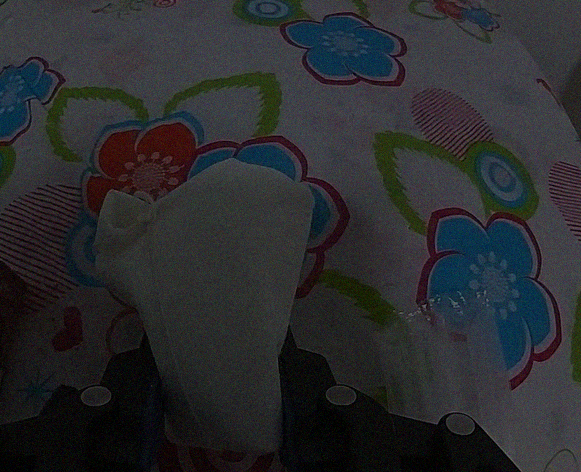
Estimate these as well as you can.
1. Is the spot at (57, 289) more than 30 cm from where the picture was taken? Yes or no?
no
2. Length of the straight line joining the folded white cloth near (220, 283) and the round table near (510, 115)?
23 cm or so.
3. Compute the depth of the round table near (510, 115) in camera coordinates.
Somewhere near 23 cm.
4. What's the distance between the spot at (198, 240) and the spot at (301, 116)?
Somewhere around 13 cm.
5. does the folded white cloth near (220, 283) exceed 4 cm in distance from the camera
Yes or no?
yes
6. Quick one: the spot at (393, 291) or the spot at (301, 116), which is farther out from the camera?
The spot at (301, 116) is more distant.
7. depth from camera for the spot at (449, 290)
Around 16 cm.
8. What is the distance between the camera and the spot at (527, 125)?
23 cm or so.
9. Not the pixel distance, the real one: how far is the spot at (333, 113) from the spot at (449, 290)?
Around 11 cm, point to point.
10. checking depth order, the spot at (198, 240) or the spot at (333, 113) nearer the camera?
the spot at (198, 240)
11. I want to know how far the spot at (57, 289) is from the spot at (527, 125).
It comes to 29 cm.
